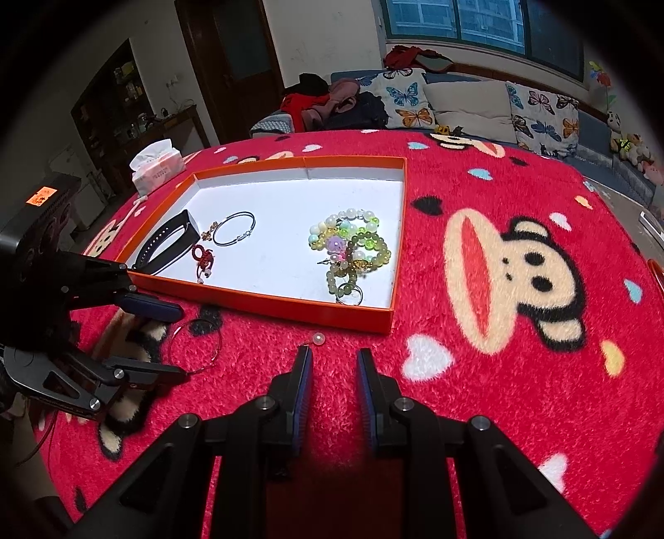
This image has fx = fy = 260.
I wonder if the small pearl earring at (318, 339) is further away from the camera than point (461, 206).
No.
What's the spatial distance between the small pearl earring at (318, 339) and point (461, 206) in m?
0.189 metres.
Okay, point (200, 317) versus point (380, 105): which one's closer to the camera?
Point (200, 317).
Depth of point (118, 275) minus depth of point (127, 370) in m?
0.044 metres.
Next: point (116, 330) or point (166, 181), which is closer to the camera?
Point (116, 330).
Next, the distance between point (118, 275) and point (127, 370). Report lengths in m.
0.092 metres.
